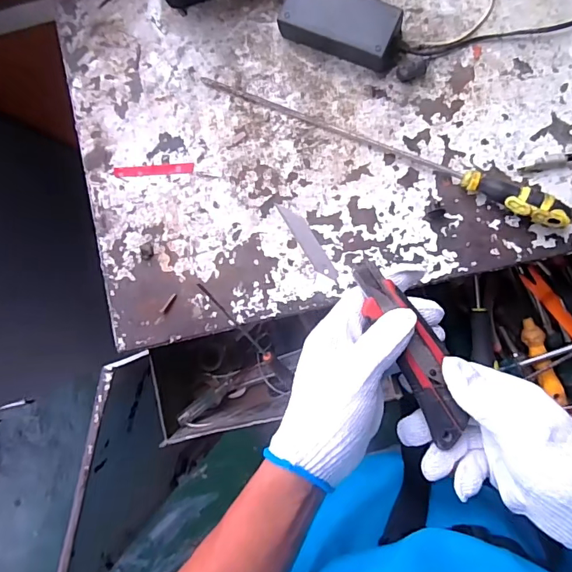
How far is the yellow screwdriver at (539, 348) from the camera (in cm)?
55.4
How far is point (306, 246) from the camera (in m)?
0.475
